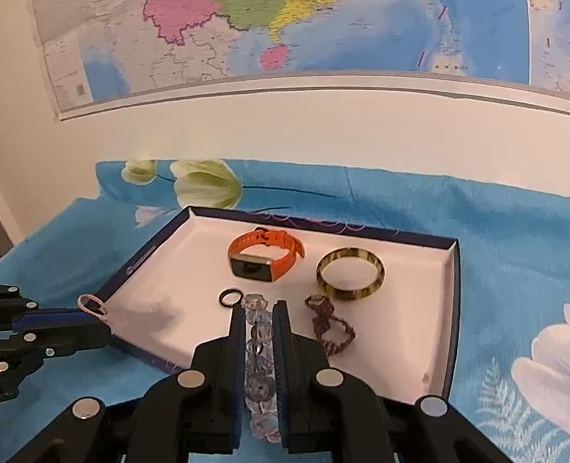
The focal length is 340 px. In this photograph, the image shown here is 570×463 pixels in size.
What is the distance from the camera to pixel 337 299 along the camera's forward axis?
0.915ft

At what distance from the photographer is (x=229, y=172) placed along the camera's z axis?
0.439 m

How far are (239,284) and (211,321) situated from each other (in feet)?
0.155

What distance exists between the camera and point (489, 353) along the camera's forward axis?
0.210 meters

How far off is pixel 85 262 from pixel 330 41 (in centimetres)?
38.5

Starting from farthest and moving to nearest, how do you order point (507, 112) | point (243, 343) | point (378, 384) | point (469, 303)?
1. point (507, 112)
2. point (469, 303)
3. point (378, 384)
4. point (243, 343)

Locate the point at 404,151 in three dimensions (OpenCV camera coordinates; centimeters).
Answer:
(13.3, -8.7, 35.0)

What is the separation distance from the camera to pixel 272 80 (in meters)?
0.363

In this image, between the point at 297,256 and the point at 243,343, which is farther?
the point at 297,256

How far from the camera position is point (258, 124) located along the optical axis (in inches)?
15.90

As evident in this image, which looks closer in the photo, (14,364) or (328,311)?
(14,364)

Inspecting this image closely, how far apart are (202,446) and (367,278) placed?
0.247 meters

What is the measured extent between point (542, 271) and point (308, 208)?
27.8 centimetres

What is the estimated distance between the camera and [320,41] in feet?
1.029

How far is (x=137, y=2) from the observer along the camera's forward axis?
0.353 meters

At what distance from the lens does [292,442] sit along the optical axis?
0.213ft

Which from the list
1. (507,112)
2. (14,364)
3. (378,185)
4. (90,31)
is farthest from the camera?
(90,31)

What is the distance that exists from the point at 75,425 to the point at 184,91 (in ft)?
1.444

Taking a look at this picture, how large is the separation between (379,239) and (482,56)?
8.36 inches

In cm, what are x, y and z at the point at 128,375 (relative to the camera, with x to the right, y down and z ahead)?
(-12.5, 11.9, 23.6)

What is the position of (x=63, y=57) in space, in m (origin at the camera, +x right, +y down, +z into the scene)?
(-0.400, -0.324, 0.460)

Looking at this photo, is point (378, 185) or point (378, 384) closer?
point (378, 384)

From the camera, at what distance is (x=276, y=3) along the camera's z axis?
0.303m
